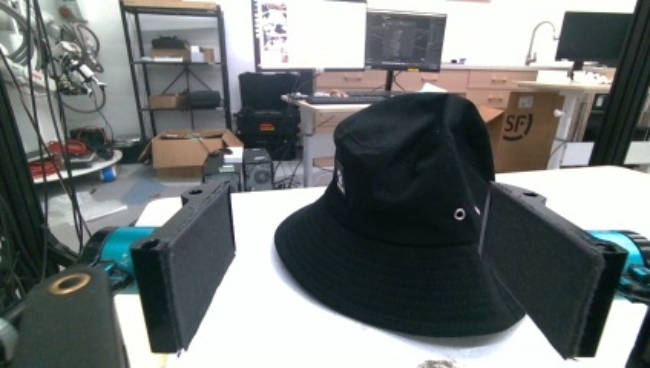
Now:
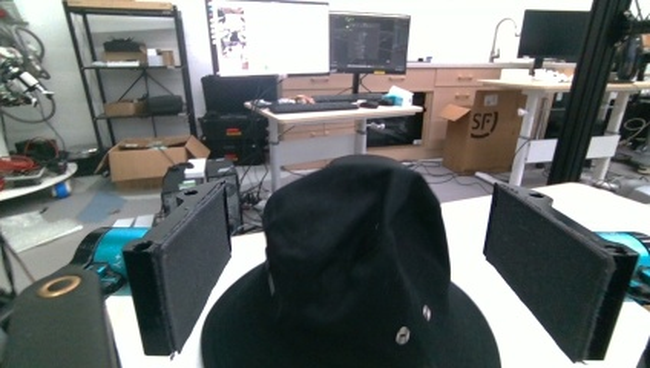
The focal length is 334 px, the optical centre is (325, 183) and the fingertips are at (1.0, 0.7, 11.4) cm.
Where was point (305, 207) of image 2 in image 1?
[373, 124]
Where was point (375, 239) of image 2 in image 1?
[437, 138]
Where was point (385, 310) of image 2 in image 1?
[445, 192]
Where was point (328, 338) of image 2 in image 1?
[396, 215]
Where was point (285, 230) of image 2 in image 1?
[357, 140]
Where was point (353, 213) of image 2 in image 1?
[415, 126]
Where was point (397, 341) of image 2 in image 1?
[455, 217]
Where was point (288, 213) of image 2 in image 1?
[359, 128]
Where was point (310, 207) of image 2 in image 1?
[377, 124]
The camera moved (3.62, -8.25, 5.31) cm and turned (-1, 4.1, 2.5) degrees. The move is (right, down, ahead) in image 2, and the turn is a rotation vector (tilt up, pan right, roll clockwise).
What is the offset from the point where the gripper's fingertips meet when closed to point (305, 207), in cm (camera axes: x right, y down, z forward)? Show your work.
Same point in image 1: (373, 124)
Lens distortion: small
Corrected for the turn = (373, 124) rotated by (1, -4.1, -2.5) degrees = (346, 117)
Disparity in y = 117 - 207 = -90 px
Pixels from centre = 117 - 183 = -66 px
Depth = (focal length * move down - pixels from centre * move ahead) / disparity = (334 * (-8.25) - (-66) * 5.31) / (-90) = (-2755.5 - (-350.46)) / (-90) = -2405.04 / (-90) = 26.7 cm
Right of the camera = (x - centre x) * depth / focal length = (305 - 325) * 26.7 / 334 = -1.6 cm
Down from the camera = (y - centre y) * depth / focal length = (207 - 183) * 26.7 / 334 = 1.9 cm
From the fingertips = (right, down, depth) - fingertips = (-1.6, 1.9, 26.7) - (1.0, 0.7, 11.4) = (-2.6, 1.2, 15.3) cm
Is that point where the fingertips would close? no
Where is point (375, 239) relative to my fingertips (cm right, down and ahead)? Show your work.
Same point in image 1: (437, 138)
Lens distortion: small
Corrected for the turn = (437, 138) rotated by (1, -4.1, -2.5) degrees = (409, 129)
Disparity in y = 129 - 239 = -110 px
Pixels from centre = 129 - 183 = -54 px
Depth = (focal length * move down - pixels from centre * move ahead) / disparity = (334 * (-8.25) - (-54) * 5.31) / (-110) = (-2755.5 - (-286.74)) / (-110) = -2468.76 / (-110) = 22.4 cm
Right of the camera = (x - centre x) * depth / focal length = (375 - 325) * 22.4 / 334 = 3.4 cm
Down from the camera = (y - centre y) * depth / focal length = (239 - 183) * 22.4 / 334 = 3.8 cm
From the fingertips = (right, down, depth) - fingertips = (3.4, 3.8, 22.4) - (1.0, 0.7, 11.4) = (2.4, 3.1, 11.0) cm
Is that point where the fingertips would close? no
